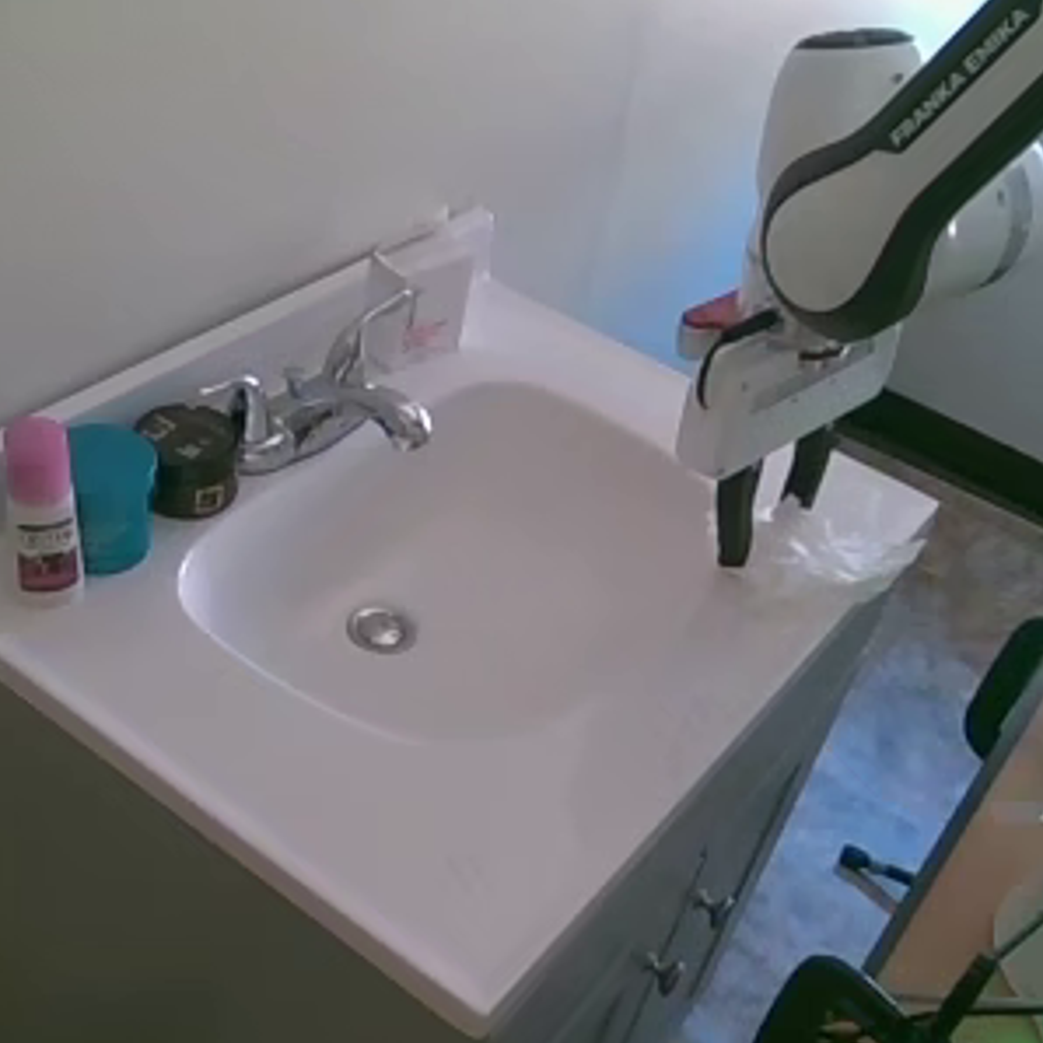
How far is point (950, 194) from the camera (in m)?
0.668
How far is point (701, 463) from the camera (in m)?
0.878
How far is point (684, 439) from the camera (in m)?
0.881
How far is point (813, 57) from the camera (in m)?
0.782
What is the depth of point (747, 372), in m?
0.849
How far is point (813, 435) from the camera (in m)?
0.970
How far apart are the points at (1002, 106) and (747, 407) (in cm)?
25.9
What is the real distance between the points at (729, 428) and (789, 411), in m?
0.067
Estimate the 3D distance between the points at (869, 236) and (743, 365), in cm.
15.8
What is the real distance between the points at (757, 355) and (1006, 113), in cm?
24.0
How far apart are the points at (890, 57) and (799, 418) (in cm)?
23.2
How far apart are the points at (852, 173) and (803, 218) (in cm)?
3.3
